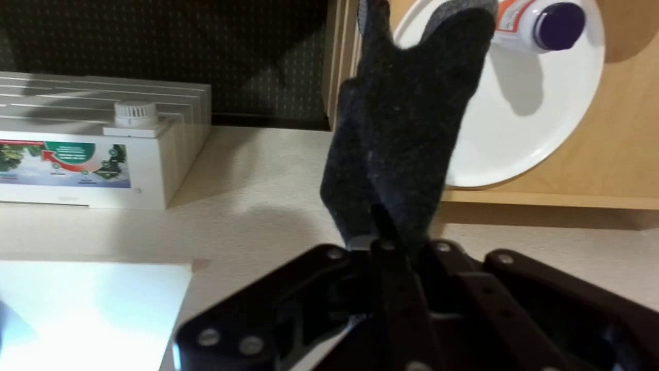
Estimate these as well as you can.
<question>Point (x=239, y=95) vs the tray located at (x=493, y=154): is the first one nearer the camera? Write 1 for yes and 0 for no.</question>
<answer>0</answer>
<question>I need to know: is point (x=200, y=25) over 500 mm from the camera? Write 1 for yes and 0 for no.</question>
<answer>1</answer>
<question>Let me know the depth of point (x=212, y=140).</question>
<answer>1005 mm</answer>
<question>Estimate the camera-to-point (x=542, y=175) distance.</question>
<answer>532 mm</answer>
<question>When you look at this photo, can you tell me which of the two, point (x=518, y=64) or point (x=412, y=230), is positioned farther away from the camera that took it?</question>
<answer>Point (x=518, y=64)</answer>
